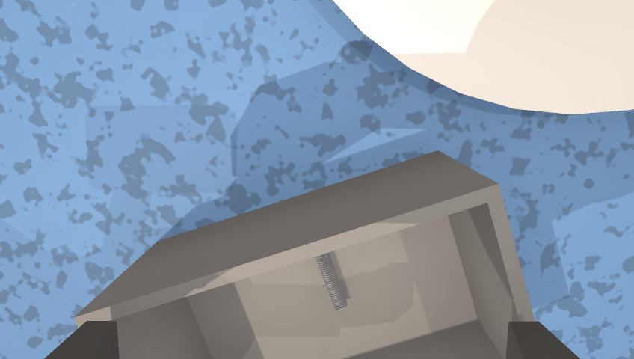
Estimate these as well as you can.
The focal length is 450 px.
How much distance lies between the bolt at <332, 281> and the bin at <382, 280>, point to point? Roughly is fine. 2cm
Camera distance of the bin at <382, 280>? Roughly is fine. 19cm
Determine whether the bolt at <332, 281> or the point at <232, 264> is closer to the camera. the point at <232, 264>
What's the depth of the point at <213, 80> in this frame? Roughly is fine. 18cm
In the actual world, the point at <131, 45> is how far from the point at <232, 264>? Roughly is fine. 10cm
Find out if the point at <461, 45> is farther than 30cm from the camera no
